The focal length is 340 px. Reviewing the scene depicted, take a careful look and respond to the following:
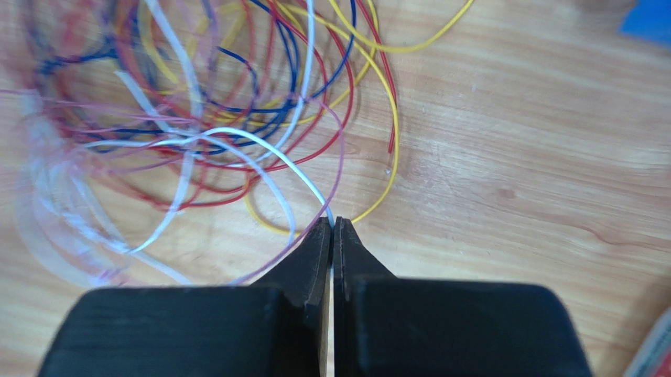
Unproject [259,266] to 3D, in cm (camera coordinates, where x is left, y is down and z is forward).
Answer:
(4.5, 5.0, 21.2)

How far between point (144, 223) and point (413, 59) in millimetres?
188

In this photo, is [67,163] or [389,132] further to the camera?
[67,163]

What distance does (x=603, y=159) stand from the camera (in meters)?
0.168

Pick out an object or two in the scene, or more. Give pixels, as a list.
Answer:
- white cable (276,153)

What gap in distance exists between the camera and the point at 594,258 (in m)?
0.182

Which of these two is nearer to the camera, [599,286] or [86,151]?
[599,286]

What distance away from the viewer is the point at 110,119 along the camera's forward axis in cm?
19.8

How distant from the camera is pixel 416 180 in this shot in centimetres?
18.4

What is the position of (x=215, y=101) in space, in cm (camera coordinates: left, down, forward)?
(6.4, -4.7, 18.6)

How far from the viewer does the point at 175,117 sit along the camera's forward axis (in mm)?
192

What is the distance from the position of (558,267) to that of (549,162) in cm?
6.1

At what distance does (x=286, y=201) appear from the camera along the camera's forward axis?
0.647ft

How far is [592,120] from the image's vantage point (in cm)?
16.4

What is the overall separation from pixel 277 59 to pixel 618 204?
19.2 cm

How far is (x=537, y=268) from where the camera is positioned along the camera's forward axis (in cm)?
18.8

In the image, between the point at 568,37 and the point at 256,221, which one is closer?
the point at 568,37
